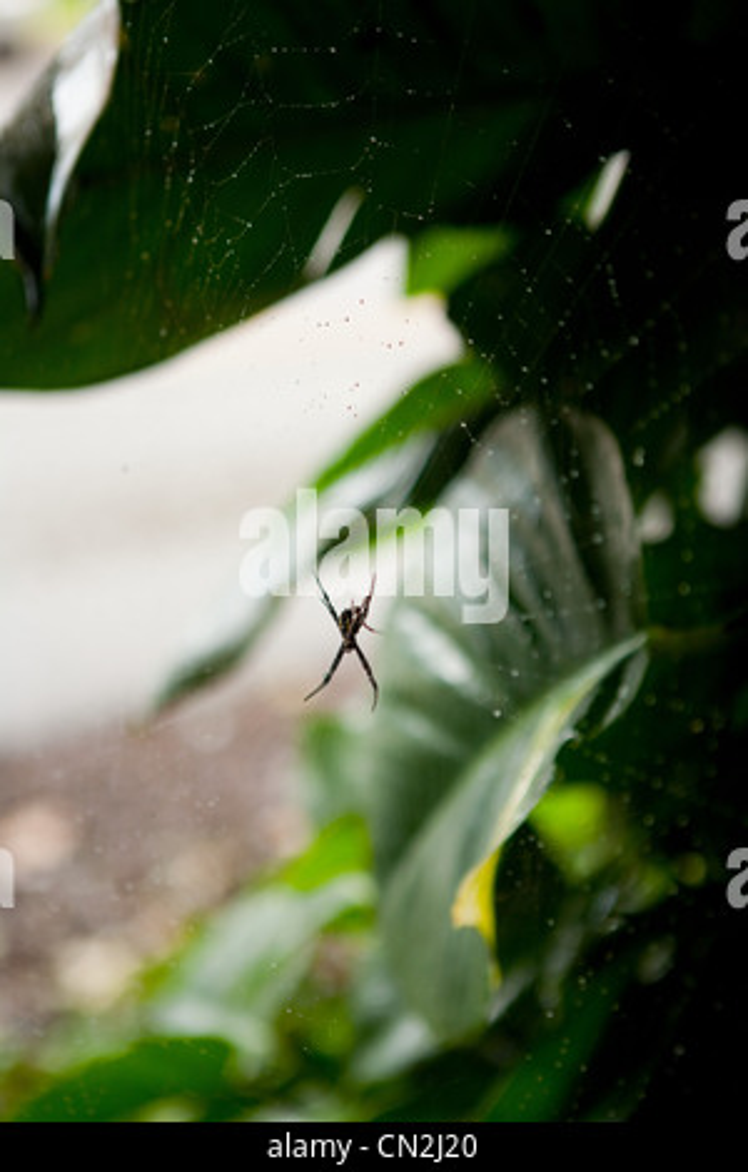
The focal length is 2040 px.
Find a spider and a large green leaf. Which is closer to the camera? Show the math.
Spider: pixel (350, 637), depth ≈ 68.2 cm
Large green leaf: pixel (499, 696), depth ≈ 77.5 cm
Comparison: 68.2 < 77.5
Closer to the camera: spider
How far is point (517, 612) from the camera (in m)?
0.786
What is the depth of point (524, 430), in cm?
76.6
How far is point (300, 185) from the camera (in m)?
0.690
